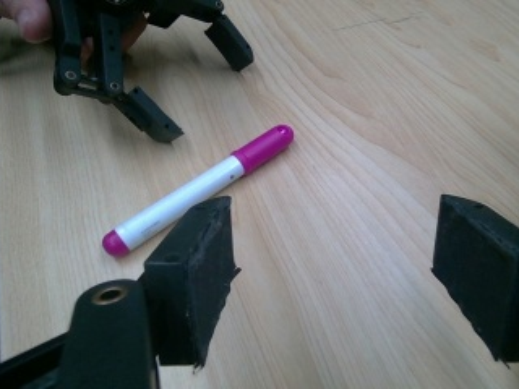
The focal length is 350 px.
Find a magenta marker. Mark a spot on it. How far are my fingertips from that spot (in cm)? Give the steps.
Where the fingertips would meet: pixel (332, 215), depth ≈ 11.2 cm
Magenta marker: pixel (141, 227), depth ≈ 19.2 cm
Ahead = object depth − fingertip depth = 19.2 − 11.2 = 8.0 cm
Right of the fingertips ≈ -9.8 cm
Down from the fingertips ≈ 1.2 cm
Straight-line distance = √(ahead² + right² + down²) = √(8.0² + (-9.8)² + 1.2²) = 12.7 cm
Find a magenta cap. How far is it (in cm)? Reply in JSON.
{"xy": [270, 143], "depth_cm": 23.2}
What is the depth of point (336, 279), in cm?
19.9
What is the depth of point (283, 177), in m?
0.24
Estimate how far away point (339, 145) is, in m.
0.26
